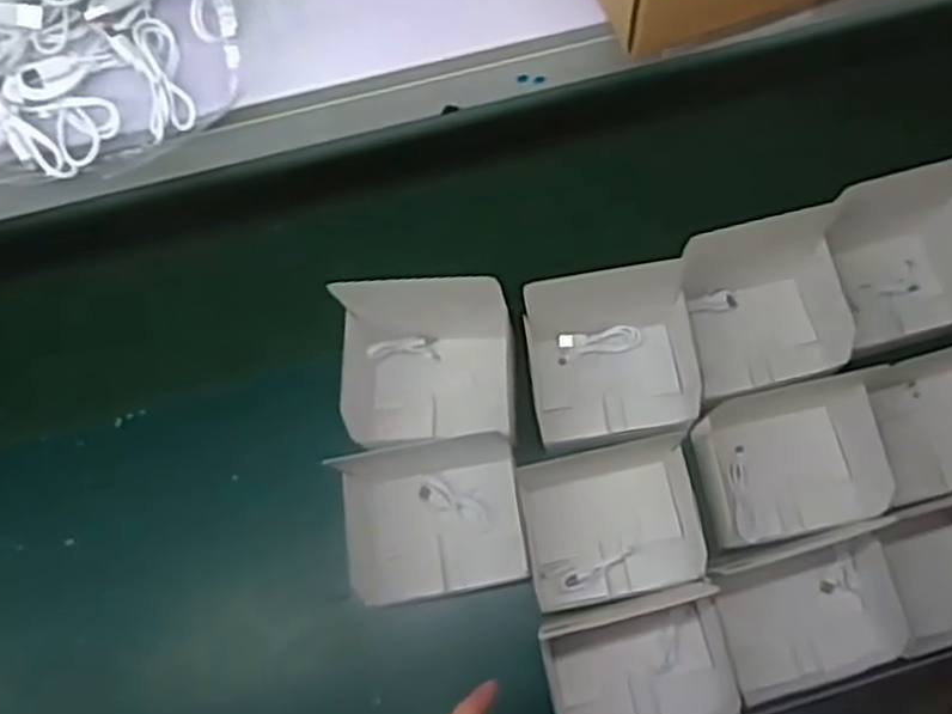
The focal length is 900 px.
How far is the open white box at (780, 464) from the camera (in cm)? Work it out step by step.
Opposite edges: (698, 486), (882, 440)
Physical size ~ 17.3 cm
Apparent size = sqrt((882 - 698)**2 + (486 - 440)**2) = 190 px
Depth = focal length * physical size / apparent size = 900 * 17.3 / 190 = 81.9 cm
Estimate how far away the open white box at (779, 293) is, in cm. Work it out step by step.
Opposite edges: (753, 221), (785, 384)
Physical size ~ 16.3 cm
Apparent size = sqrt((785 - 753)**2 + (384 - 221)**2) = 166 px
Depth = focal length * physical size / apparent size = 900 * 16.3 / 166 = 88.4 cm
